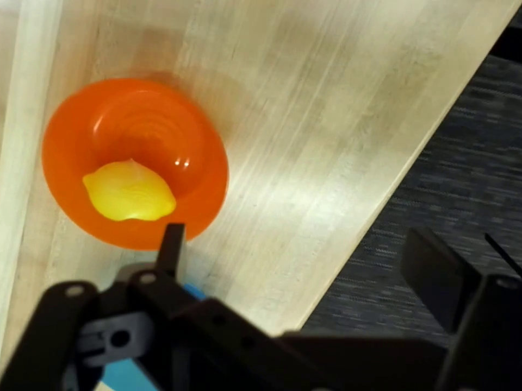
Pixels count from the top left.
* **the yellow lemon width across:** 5.0 centimeters
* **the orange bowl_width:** 12.3 centimeters
